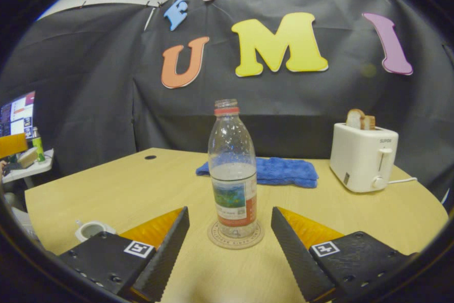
Question: the bottle located at (231,149) how wide
Report lengths in mm.
Answer: ~62 millimetres

Question: I'd like the distance from the camera to the bottle located at (231,149). Report lengths in mm.
Answer: ~205 millimetres

